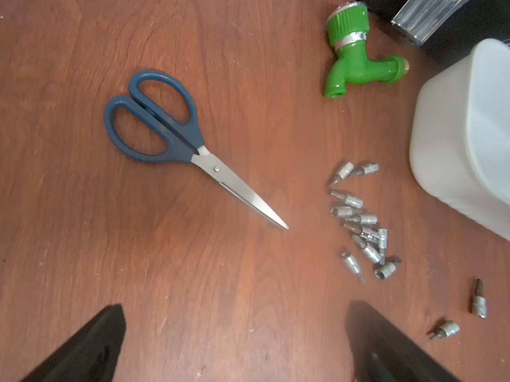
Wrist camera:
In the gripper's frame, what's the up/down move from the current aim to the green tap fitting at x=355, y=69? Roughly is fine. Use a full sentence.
Seen from the wrist camera, the green tap fitting sits off the gripper axis vertically, at 7 cm up.

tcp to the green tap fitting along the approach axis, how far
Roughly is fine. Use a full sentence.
Depth-wise, along the approach, the green tap fitting lies in front of the fingers by 19 cm.

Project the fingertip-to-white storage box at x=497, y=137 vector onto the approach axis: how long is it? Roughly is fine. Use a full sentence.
The axial distance from the jaws to the white storage box is 25 cm.

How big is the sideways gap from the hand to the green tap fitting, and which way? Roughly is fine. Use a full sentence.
The left/right displacement of the green tap fitting relative to the tool tip is 12 cm right.

